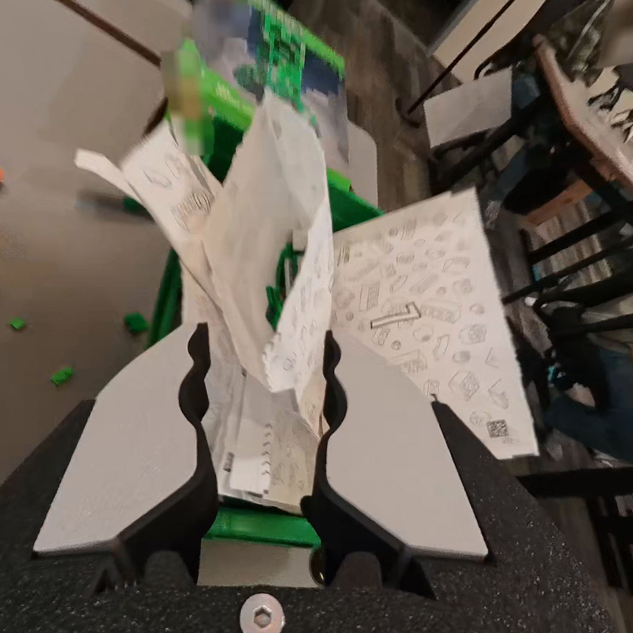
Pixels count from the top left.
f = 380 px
the spot at (272,526) depth estimate - 0.23 m.
the spot at (560,217) depth estimate - 4.03 m.
the spot at (631,177) depth estimate - 2.08 m.
the spot at (239,376) depth estimate - 0.22 m.
the spot at (324,7) depth estimate - 2.84 m.
the spot at (265,475) depth estimate - 0.22 m.
